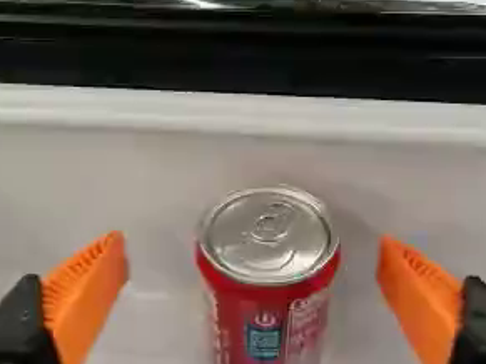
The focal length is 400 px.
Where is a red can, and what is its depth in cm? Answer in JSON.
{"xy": [268, 249], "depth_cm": 14.9}
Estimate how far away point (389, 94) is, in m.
0.147
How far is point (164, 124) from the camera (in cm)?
15.7
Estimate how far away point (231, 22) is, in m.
0.141
